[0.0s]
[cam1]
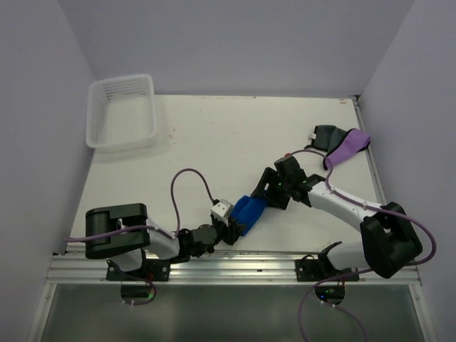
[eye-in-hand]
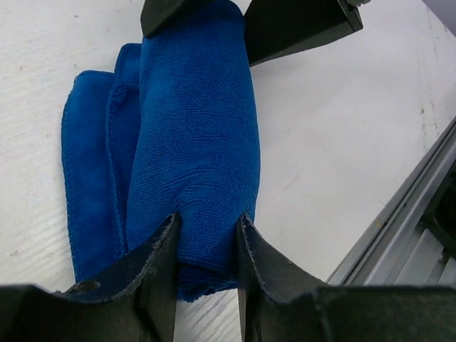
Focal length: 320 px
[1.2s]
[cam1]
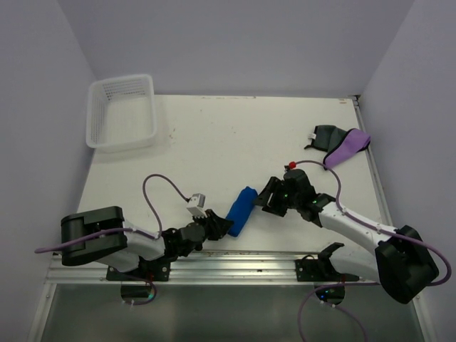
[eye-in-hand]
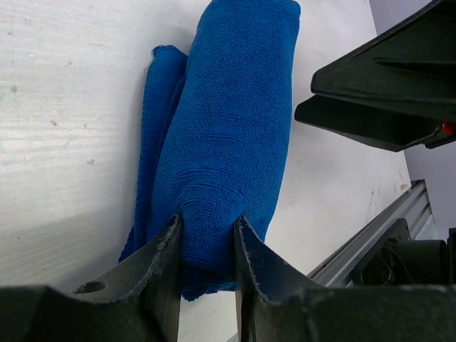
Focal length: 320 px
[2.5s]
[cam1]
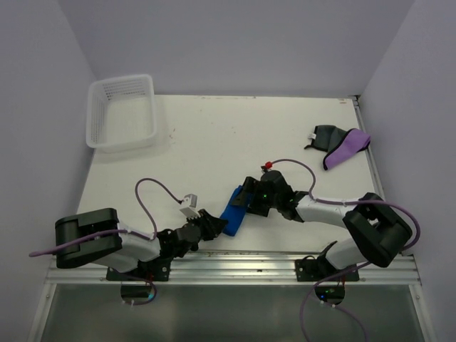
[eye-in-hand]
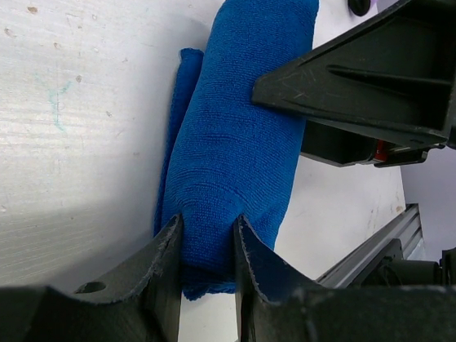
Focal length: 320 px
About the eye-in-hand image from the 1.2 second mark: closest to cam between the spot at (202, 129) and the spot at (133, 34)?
spot at (202, 129)
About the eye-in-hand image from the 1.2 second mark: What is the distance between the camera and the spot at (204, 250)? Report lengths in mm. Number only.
125
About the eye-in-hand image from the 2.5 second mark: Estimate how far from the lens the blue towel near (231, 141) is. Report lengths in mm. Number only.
141
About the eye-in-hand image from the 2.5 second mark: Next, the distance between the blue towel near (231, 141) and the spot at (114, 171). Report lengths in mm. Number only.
59
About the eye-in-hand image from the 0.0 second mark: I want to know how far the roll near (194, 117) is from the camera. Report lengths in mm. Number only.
147
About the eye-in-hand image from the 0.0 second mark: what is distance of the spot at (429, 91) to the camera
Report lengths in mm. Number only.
360
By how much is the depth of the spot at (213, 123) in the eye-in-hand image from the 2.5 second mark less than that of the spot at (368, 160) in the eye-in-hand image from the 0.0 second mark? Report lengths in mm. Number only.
128
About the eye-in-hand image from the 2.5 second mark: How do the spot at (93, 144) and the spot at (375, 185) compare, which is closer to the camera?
spot at (93, 144)
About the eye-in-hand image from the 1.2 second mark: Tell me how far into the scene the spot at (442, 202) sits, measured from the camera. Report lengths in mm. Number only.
612
